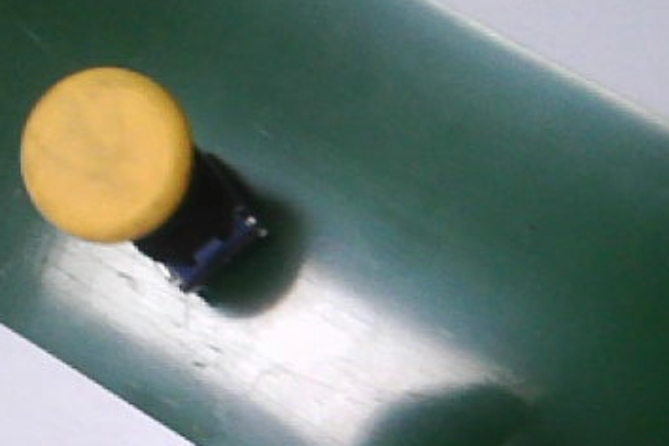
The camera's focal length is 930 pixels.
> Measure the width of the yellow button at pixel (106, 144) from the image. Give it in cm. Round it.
3 centimetres
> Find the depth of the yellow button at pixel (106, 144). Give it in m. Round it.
0.18 metres
